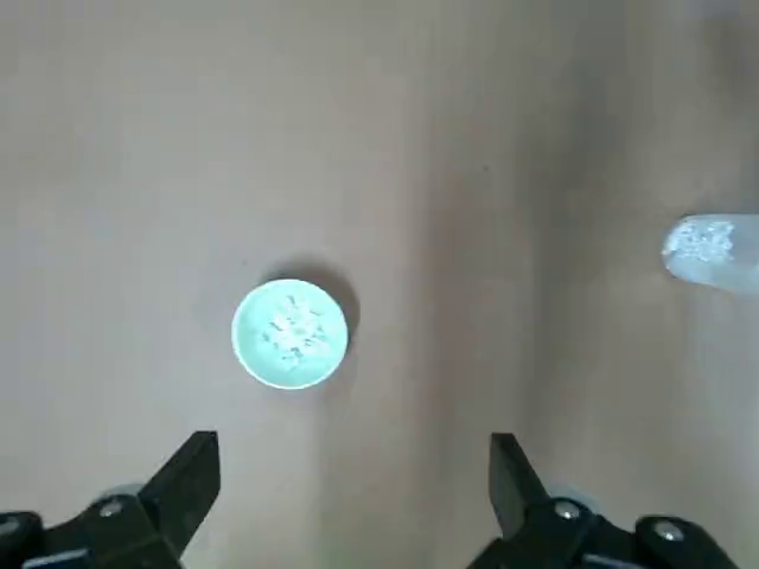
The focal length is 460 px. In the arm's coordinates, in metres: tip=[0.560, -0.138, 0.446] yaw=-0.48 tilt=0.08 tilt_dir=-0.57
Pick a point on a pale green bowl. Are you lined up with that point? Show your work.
Pale green bowl: at (288, 325)
Spot straight below the gripper: (352, 284)
Error right in the picture ≈ -0.081 m
Error up in the picture ≈ -0.049 m
Picture right, in the arm's axes = (cos(yaw), sin(yaw)) = (cos(-0.48), sin(-0.48)) = (0.887, -0.462)
Picture up, in the arm's axes = (-sin(yaw), cos(yaw)) = (0.462, 0.887)
Move = error right · picture right + error up · picture up = -0.081 · (0.887, -0.462) + (-0.049) · (0.462, 0.887) = (-0.094, -0.006) m
Goal = tip + move = (0.560, -0.138) + (-0.094, -0.006) = (0.466, -0.144) m
Distance to move = √((-0.094)² + (-0.006)²) = 0.094 m
Lined up (within 0.02 m)? 0.094 ≥ 0.02, so no
